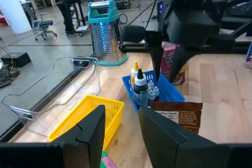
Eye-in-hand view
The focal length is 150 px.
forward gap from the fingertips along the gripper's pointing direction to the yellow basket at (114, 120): 7 in
